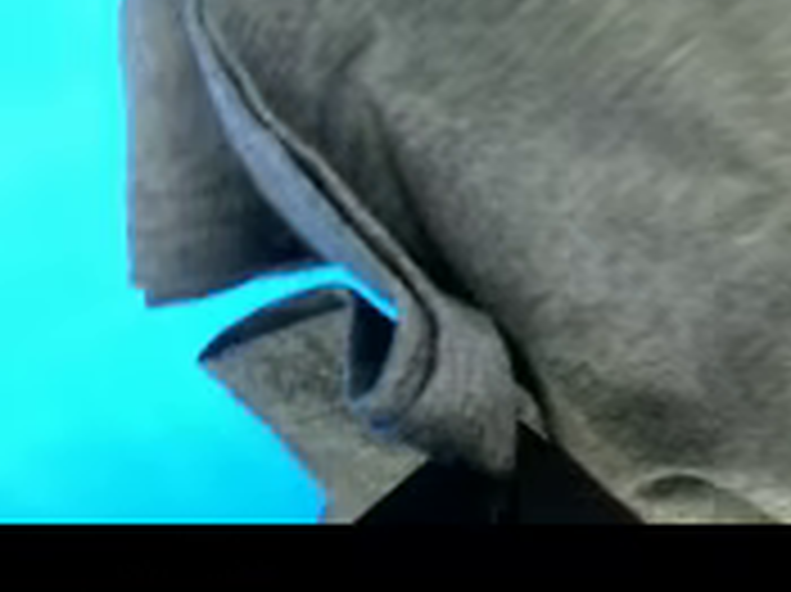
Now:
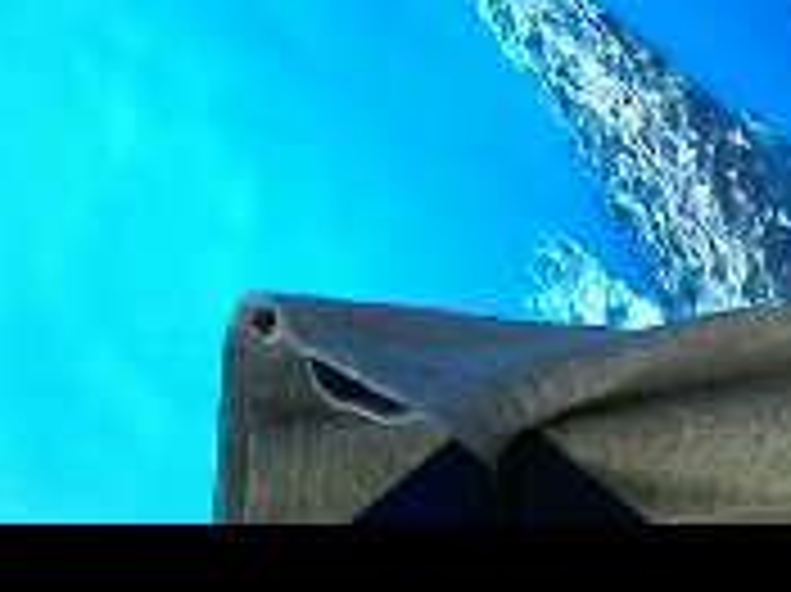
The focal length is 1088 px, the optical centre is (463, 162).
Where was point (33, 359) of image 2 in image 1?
out of view
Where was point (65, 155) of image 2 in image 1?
out of view
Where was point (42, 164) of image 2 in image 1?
out of view
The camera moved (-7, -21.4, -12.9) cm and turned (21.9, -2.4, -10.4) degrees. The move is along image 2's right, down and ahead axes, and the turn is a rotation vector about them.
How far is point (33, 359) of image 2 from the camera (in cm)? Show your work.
In image 1: out of view, so can't triangulate
Depth ≈ 27.0 cm
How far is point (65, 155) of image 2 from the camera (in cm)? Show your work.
In image 1: out of view, so can't triangulate
Depth ≈ 27.2 cm
